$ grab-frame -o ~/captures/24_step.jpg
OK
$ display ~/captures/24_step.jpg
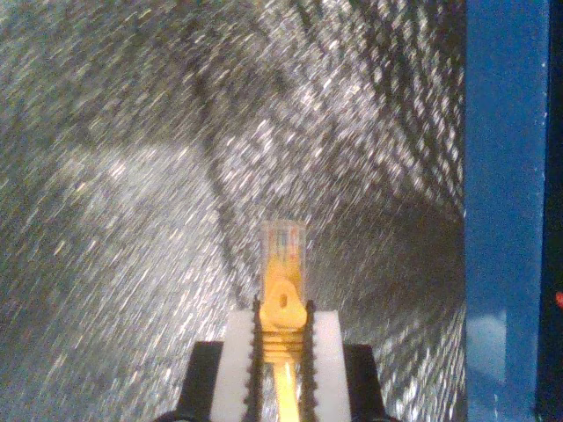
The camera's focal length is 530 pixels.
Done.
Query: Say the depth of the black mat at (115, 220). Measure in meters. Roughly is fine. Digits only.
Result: 0.29
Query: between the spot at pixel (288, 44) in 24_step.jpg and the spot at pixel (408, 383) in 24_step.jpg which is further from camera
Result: spot at pixel (408, 383) in 24_step.jpg
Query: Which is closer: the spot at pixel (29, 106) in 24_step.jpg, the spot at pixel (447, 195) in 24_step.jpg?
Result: spot at pixel (29, 106) in 24_step.jpg
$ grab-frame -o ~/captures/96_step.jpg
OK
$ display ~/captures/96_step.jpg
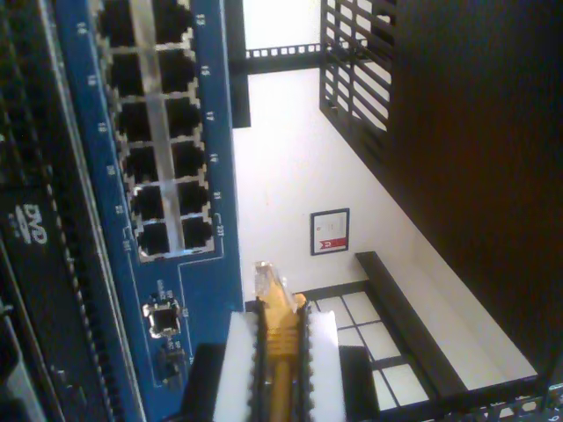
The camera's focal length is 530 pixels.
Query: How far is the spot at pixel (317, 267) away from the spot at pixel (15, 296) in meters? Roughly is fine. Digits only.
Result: 2.83
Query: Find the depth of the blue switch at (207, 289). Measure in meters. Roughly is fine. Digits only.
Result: 0.20
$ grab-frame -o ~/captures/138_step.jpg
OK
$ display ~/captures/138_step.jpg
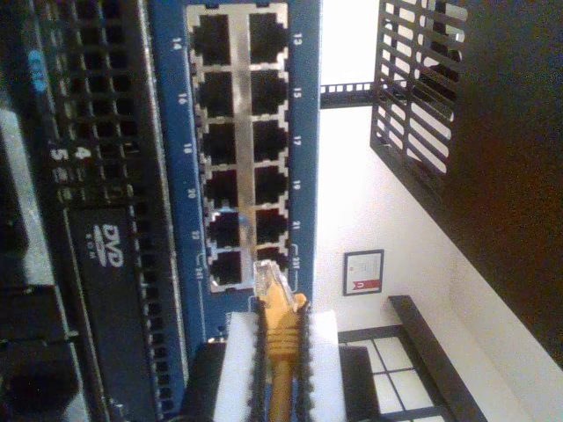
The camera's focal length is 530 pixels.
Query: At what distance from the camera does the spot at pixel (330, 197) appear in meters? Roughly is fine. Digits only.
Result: 2.70
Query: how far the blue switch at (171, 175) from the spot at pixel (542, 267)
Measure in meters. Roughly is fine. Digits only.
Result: 0.24
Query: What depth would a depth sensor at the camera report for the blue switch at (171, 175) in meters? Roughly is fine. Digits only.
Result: 0.15
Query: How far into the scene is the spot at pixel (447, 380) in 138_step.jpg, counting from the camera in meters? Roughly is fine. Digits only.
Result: 2.65
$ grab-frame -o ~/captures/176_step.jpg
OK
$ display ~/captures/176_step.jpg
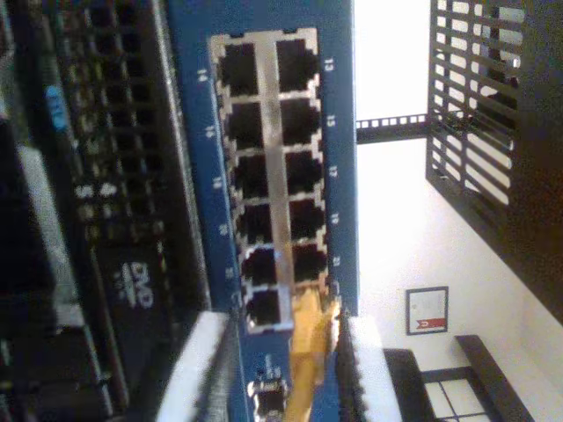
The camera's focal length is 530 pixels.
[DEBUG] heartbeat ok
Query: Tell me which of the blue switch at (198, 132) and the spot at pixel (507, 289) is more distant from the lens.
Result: spot at pixel (507, 289)
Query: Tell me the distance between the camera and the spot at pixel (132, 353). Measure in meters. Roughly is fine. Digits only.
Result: 0.15
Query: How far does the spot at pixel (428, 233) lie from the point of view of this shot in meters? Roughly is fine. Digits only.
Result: 2.65
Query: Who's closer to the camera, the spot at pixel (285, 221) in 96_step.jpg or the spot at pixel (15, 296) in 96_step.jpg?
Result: spot at pixel (15, 296) in 96_step.jpg
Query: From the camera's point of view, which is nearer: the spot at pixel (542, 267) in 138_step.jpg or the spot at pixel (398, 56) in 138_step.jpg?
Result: spot at pixel (542, 267) in 138_step.jpg
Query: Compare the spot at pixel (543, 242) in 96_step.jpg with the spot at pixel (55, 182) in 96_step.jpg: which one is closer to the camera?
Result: spot at pixel (55, 182) in 96_step.jpg
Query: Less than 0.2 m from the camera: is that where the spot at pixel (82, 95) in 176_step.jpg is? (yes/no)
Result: Yes
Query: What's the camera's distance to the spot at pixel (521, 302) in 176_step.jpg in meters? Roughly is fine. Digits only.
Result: 2.73
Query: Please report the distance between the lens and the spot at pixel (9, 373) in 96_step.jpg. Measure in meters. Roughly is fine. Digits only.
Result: 0.18
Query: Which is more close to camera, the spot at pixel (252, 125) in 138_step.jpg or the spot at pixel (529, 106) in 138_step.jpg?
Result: spot at pixel (252, 125) in 138_step.jpg
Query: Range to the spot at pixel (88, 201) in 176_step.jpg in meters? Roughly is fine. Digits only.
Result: 0.13
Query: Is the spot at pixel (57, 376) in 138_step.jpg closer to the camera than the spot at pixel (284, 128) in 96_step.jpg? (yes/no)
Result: Yes
